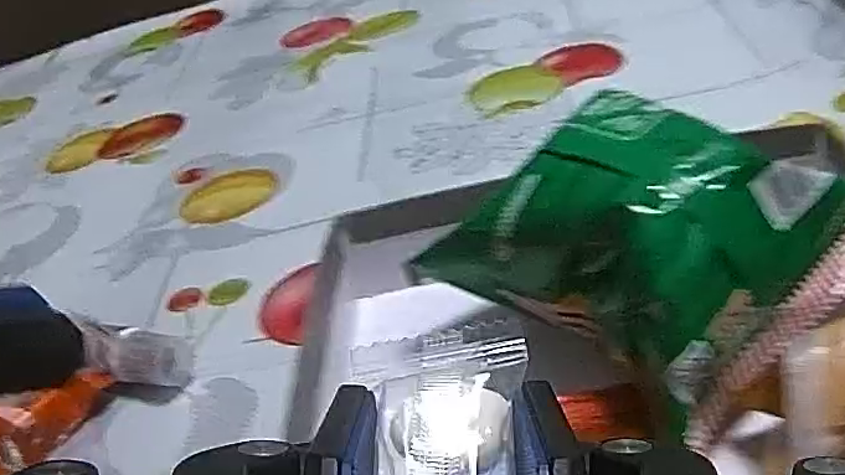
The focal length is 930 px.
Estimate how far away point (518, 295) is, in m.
0.287
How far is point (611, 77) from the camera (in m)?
0.495
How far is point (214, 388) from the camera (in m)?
0.337
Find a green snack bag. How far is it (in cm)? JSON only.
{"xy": [652, 233], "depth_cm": 24.2}
